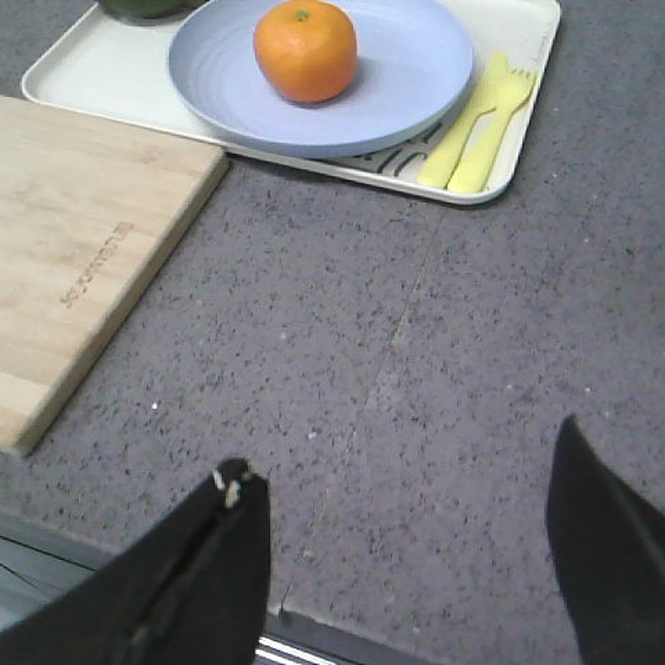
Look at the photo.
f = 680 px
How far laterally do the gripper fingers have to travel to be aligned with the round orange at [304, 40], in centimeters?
Left: 6.5cm
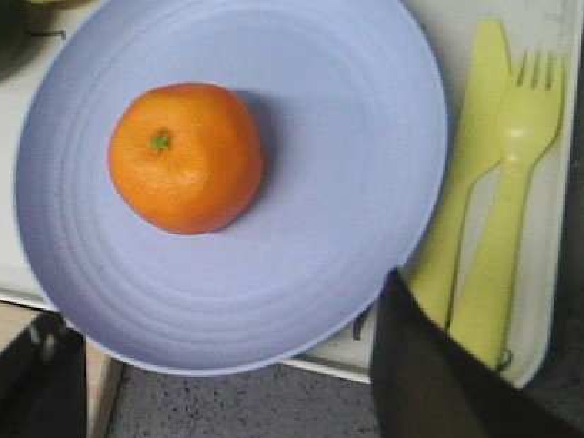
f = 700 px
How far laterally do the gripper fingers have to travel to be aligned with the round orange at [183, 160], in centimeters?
Left: 1.6cm
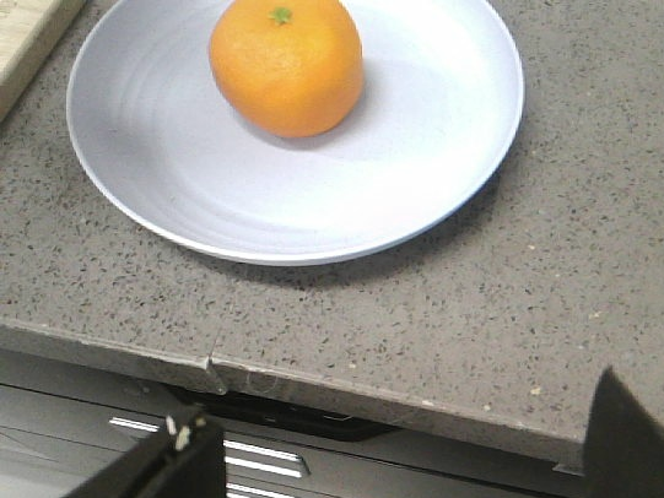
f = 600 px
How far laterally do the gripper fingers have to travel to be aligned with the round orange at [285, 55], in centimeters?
Left: 5.1cm
